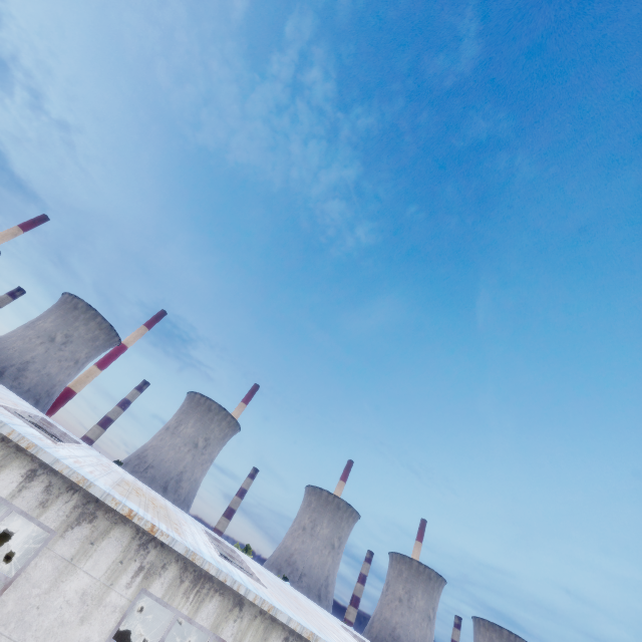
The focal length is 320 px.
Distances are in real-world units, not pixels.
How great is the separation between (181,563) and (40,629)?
281 centimetres

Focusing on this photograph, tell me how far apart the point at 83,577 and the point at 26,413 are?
6.76 meters

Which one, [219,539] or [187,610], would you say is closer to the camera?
[187,610]

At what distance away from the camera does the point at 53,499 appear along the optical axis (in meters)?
7.76

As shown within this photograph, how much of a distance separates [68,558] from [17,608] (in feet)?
3.43

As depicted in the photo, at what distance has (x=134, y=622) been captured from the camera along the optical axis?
61.9ft

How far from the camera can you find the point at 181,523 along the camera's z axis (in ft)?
37.7

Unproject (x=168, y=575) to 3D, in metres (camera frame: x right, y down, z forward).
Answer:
(-3.92, 6.51, 8.22)

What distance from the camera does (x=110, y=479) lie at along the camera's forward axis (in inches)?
396

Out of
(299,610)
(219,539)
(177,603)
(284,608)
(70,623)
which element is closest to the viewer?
(70,623)

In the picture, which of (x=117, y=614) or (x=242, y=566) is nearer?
(x=117, y=614)

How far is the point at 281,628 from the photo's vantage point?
893cm

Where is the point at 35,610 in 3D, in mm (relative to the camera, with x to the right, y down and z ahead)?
(-6161, 6248, 6930)

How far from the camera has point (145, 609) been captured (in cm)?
1931

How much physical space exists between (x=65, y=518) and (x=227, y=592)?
4537 millimetres

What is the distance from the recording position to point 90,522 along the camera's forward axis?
7.91 m

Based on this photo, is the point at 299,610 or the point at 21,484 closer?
the point at 21,484

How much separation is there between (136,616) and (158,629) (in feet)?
5.15

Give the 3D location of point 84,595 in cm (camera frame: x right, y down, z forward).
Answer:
(-542, 630, 737)

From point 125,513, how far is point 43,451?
8.05 feet

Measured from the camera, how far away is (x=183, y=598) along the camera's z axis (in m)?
8.18

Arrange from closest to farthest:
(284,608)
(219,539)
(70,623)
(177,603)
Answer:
1. (70,623)
2. (177,603)
3. (284,608)
4. (219,539)

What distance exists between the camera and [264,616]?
8.85m
